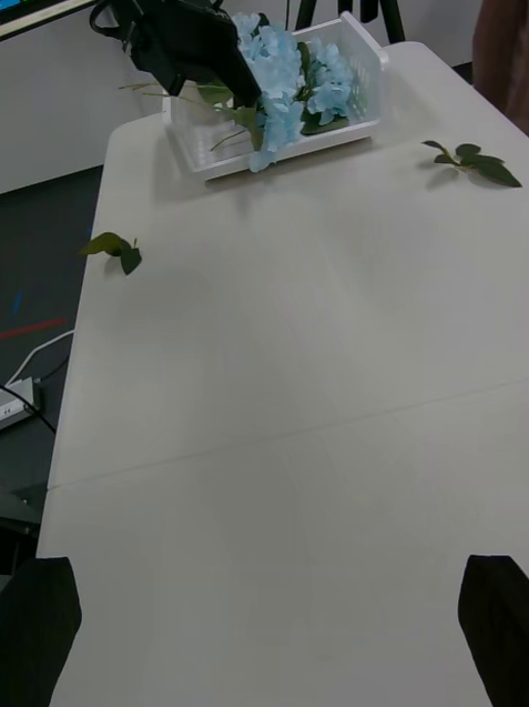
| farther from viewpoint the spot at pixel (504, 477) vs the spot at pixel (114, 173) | the spot at pixel (114, 173) |
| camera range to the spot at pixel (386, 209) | 64 centimeters |
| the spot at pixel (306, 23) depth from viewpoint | 114 centimeters |
